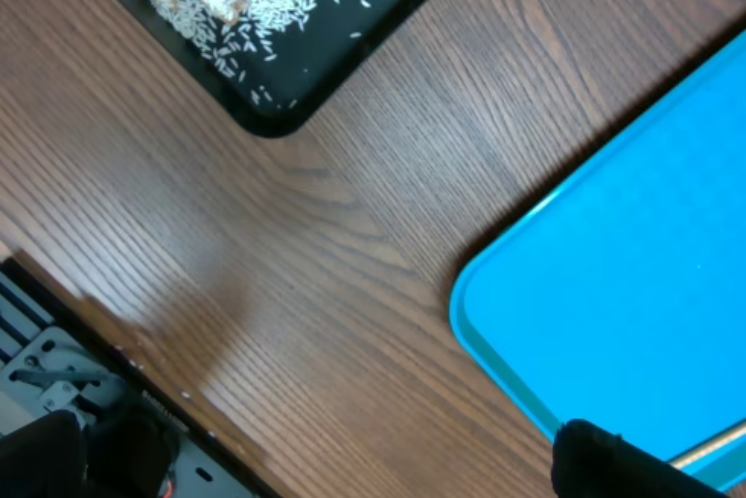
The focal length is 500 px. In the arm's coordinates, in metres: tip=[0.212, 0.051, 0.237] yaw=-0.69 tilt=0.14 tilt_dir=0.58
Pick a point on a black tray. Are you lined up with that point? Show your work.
Black tray: pixel (317, 52)
Going straight down, the gripper lands at: (305, 198)
Offset right in the picture ≈ 0.007 m
Offset up in the picture ≈ 0.090 m
Picture right, in the arm's axes = (cos(yaw), sin(yaw)) = (cos(-0.69), sin(-0.69)) = (0.771, -0.637)
Picture up, in the arm's axes = (-sin(yaw), cos(yaw)) = (0.637, 0.771)
Move = offset right × picture right + offset up × picture up = 0.007 × (0.771, -0.637) + 0.090 × (0.637, 0.771) = (0.063, 0.065) m
New position = tip + move = (0.212, 0.051) + (0.063, 0.065) = (0.275, 0.116) m
Distance to move = √(0.063² + 0.065²) = 0.091 m
Lined up (within 0.02 m)? 0.091 ≥ 0.02, so no
